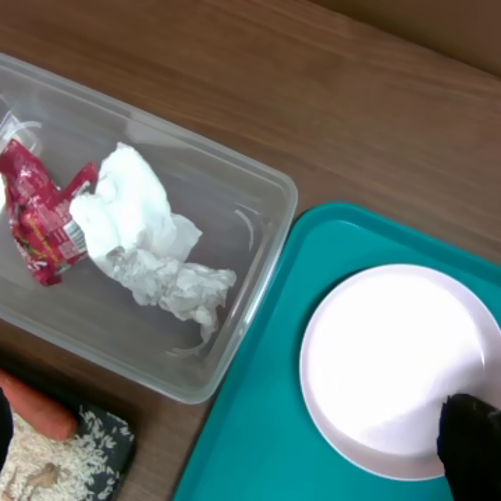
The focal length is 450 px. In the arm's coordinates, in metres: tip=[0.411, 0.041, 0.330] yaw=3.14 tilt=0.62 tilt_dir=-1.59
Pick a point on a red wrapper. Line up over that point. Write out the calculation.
Red wrapper: pixel (48, 234)
Spot straight below the gripper: (222, 345)
Error right in the image ≈ -0.159 m
Error up in the image ≈ 0.098 m
Image right, in the arm's axes = (cos(yaw), sin(yaw)) = (cos(3.14), sin(3.14)) = (-1.000, 0.002)
Image up, in the arm's axes = (-sin(yaw), cos(yaw)) = (-0.002, -1.000)
Move = error right × image right + error up × image up = -0.159 × (-1.000, 0.002) + 0.098 × (-0.002, -1.000) = (0.159, -0.098) m
Target = tip + move = (0.411, 0.041) + (0.159, -0.098) = (0.570, -0.057) m
Length of the move = √(0.159² + (-0.098)²) = 0.187 m
Lined up to begin with (within 0.02 m)? 0.187 ≥ 0.02, so no
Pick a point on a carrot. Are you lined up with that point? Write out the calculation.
Carrot: pixel (48, 416)
Spot straight below the gripper: (222, 345)
Error right in the image ≈ -0.153 m
Error up in the image ≈ -0.063 m
Image right, in the arm's axes = (cos(yaw), sin(yaw)) = (cos(3.14), sin(3.14)) = (-1.000, 0.002)
Image up, in the arm's axes = (-sin(yaw), cos(yaw)) = (-0.002, -1.000)
Move = error right × image right + error up × image up = -0.153 × (-1.000, 0.002) + (-0.063) × (-0.002, -1.000) = (0.153, 0.063) m
Target = tip + move = (0.411, 0.041) + (0.153, 0.063) = (0.564, 0.104) m
Length of the move = √(0.153² + 0.063²) = 0.165 m
Lined up (within 0.02 m)? 0.165 ≥ 0.02, so no
